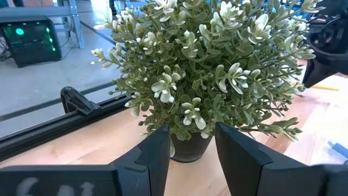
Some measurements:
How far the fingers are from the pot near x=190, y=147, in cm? 11.7
